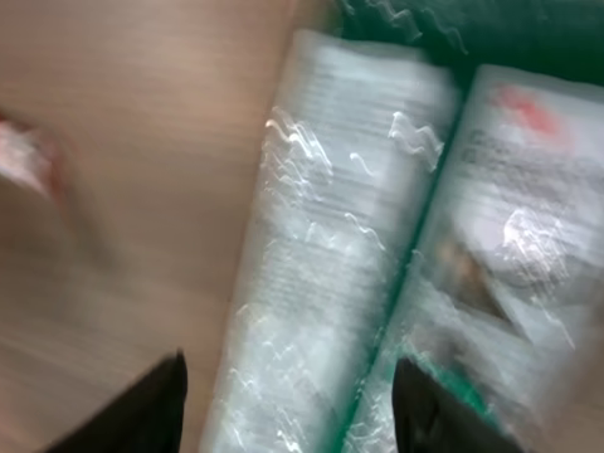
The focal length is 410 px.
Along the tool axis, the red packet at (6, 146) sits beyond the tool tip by 16.2 centimeters.
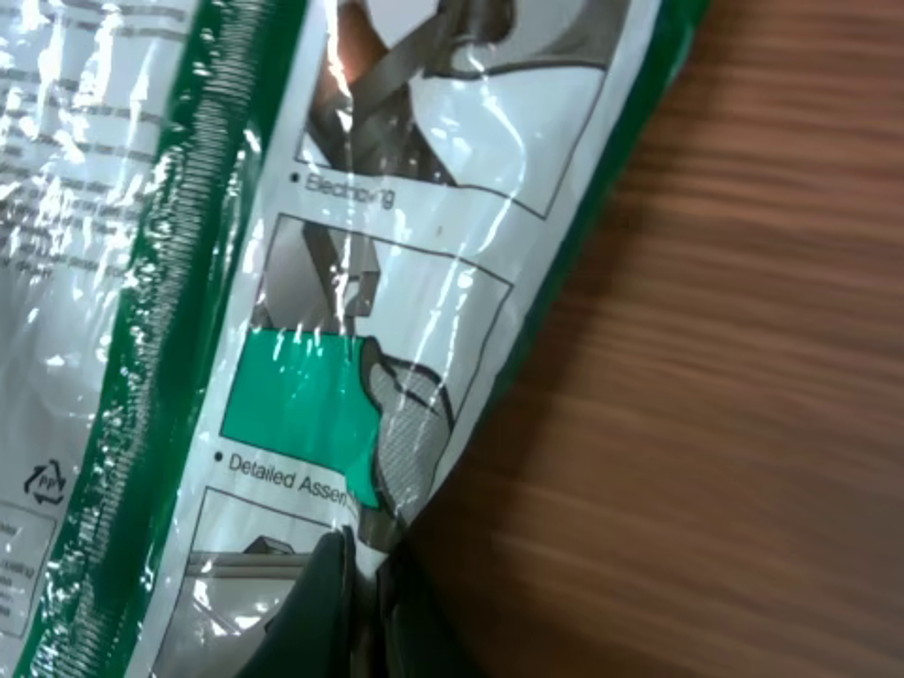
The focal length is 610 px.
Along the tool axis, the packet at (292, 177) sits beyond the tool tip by 2.7 centimeters.
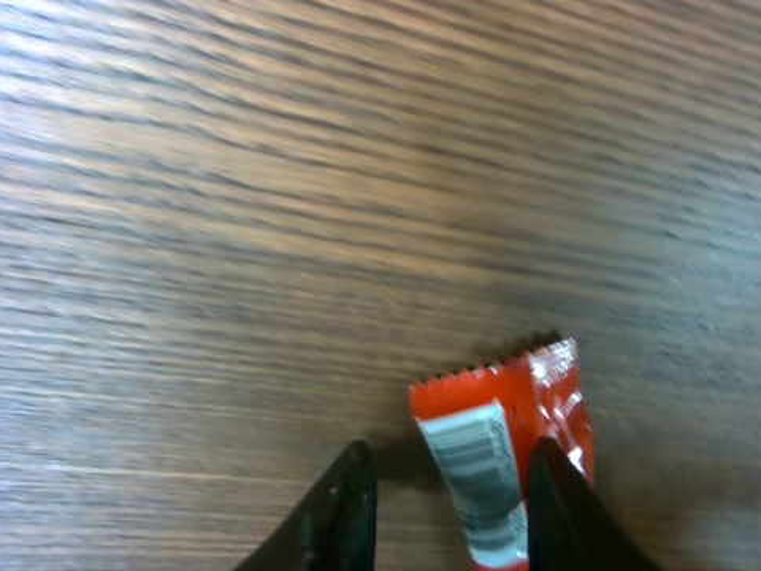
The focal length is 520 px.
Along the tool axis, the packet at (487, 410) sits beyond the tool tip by 0.6 centimeters.
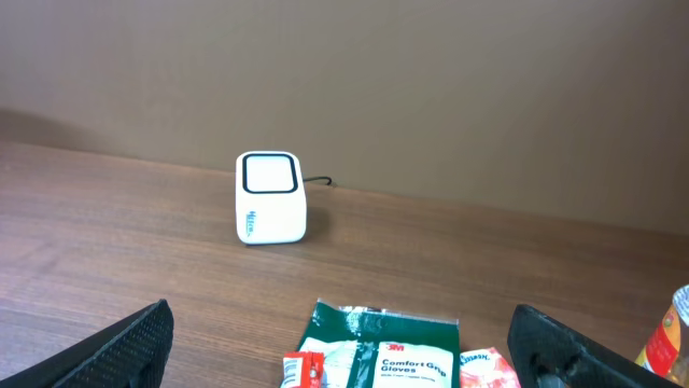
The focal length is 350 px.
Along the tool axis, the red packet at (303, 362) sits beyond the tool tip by 12.3 centimeters.
